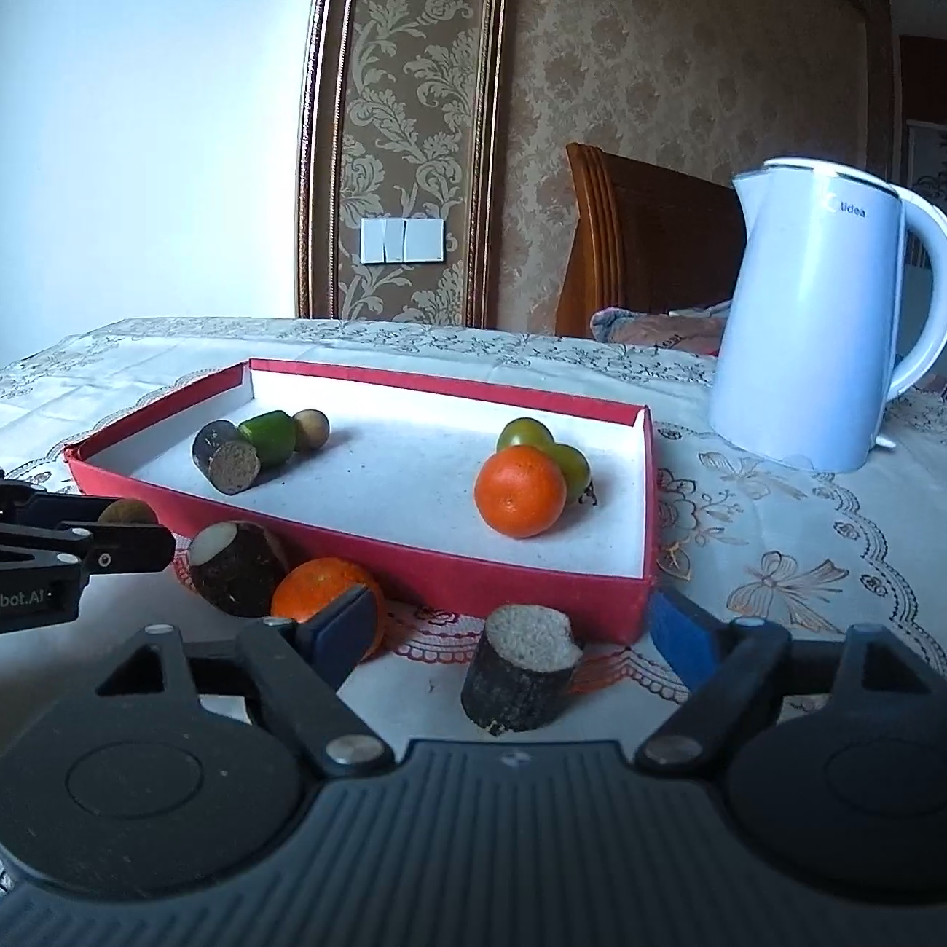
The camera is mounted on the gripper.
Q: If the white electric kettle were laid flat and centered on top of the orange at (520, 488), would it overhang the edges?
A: yes
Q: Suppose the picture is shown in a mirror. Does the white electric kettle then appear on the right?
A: no
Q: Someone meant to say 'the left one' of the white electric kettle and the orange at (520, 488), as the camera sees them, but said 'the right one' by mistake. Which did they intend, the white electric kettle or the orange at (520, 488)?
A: the orange
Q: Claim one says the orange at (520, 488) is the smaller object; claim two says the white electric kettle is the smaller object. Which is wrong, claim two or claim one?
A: claim two
